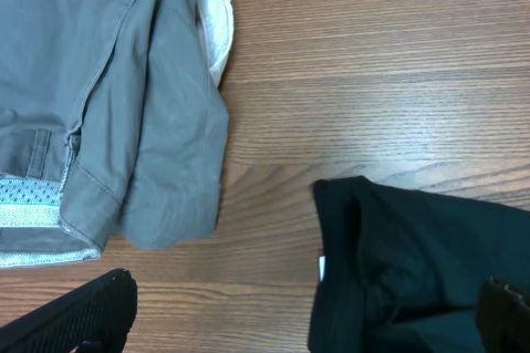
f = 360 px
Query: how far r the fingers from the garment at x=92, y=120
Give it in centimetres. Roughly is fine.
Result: Roughly 25 cm.
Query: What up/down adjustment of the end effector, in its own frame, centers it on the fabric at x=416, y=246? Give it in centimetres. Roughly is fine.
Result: Shift 15 cm down.
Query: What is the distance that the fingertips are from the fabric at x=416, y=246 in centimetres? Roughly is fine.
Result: Around 27 cm, I'd say.
